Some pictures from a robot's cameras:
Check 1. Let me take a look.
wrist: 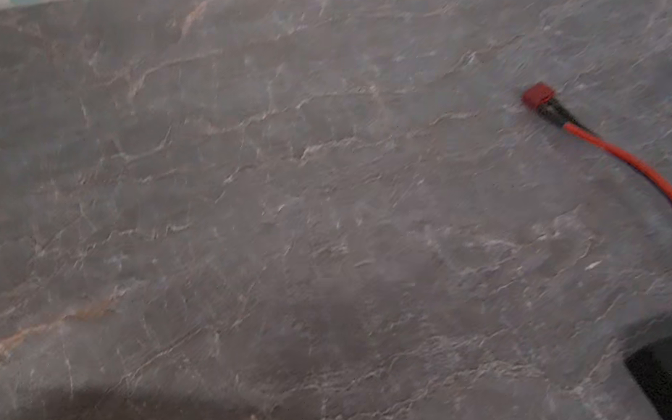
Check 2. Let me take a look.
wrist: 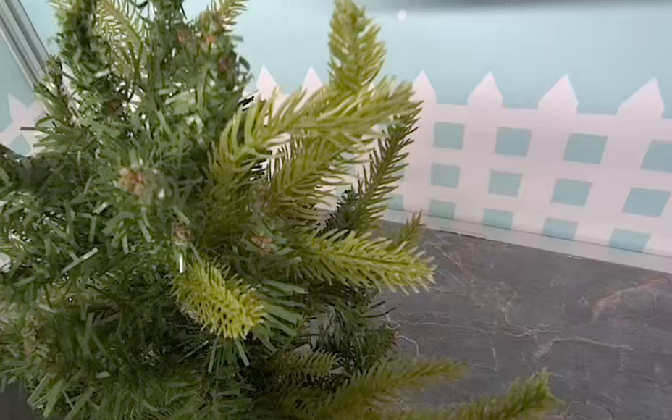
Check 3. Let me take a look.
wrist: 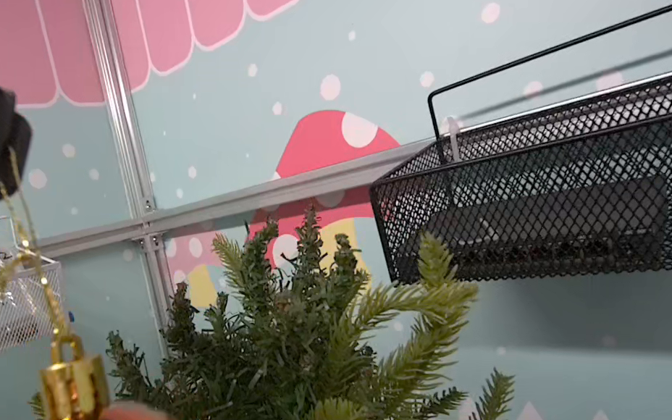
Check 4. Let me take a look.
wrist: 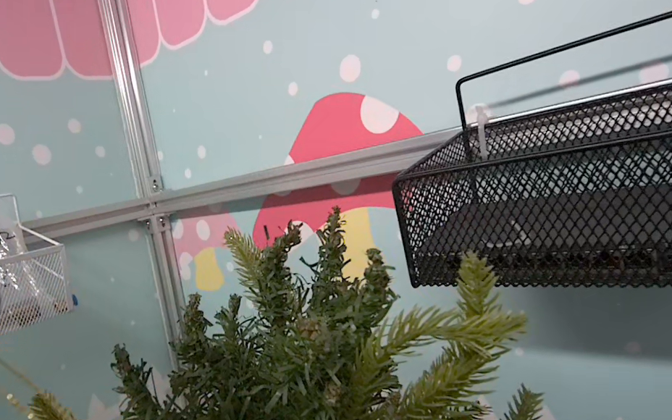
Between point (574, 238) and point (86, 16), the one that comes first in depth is point (574, 238).
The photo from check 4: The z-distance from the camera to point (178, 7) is 28.8 inches.
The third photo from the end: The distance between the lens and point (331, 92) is 5.6 inches.
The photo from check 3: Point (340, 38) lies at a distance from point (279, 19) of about 3.7 inches.
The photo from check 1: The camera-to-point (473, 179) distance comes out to 12.2 inches.
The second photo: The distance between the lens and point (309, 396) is 9.8 inches.
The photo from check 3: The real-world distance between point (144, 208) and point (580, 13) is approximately 25.2 inches.
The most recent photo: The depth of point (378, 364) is 7.3 inches.
